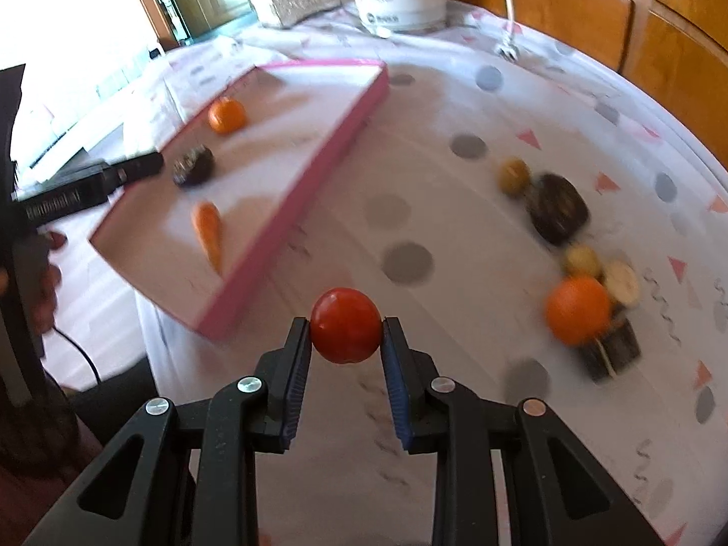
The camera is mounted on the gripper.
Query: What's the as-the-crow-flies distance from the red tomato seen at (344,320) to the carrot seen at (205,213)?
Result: 156 millimetres.
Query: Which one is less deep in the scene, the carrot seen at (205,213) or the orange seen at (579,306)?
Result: The orange.
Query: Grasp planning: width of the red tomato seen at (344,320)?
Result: 27 millimetres.
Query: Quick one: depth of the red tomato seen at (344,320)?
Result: 110 millimetres.
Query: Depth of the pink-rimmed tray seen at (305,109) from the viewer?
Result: 303 millimetres.
